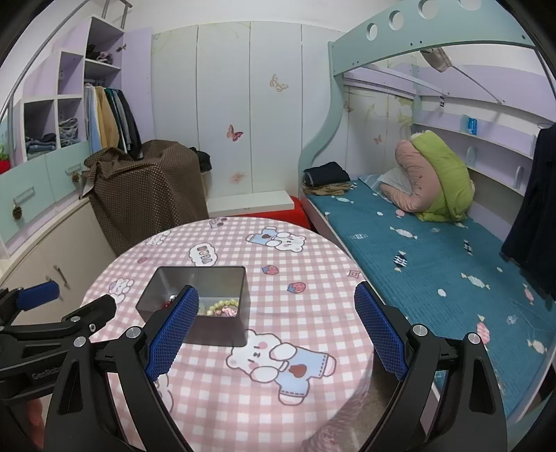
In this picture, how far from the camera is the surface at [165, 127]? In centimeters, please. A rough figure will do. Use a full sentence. The z-distance from the camera to the surface at [165, 127] is 136cm.
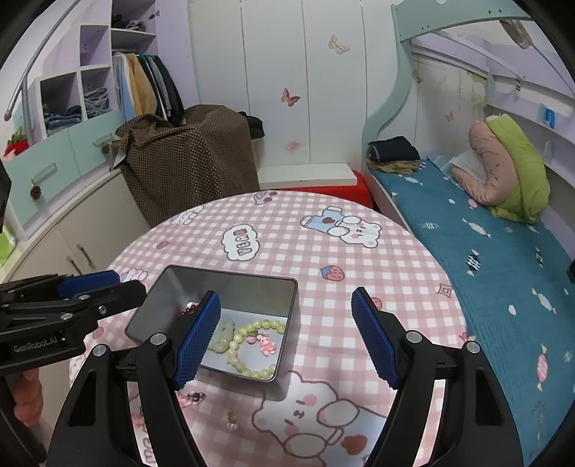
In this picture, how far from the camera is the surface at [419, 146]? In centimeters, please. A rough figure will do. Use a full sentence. The z-distance from the camera to the surface at [419, 146] is 136cm.
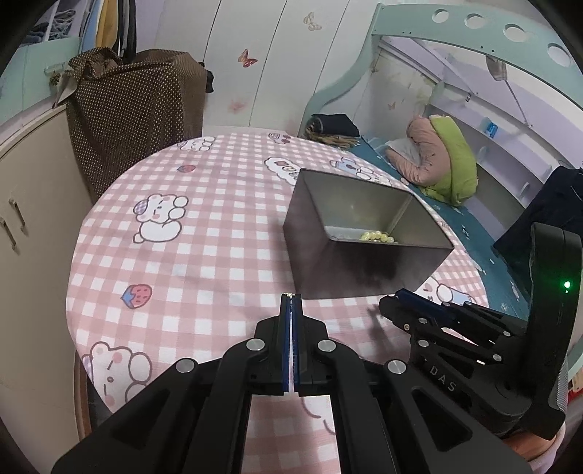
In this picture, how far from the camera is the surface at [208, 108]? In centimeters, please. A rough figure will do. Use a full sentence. The z-distance from the camera to the surface at [208, 108] is 123cm.
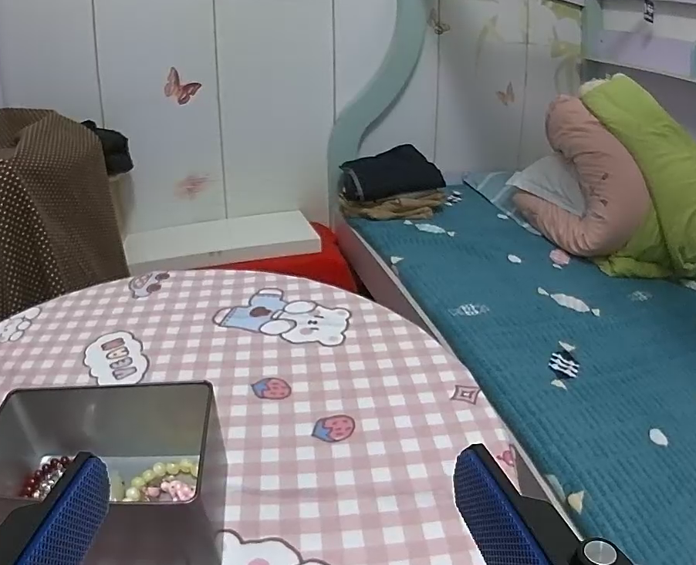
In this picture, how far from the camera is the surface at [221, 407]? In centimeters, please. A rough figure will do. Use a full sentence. The z-distance from the camera to the surface at [221, 407] is 35cm.
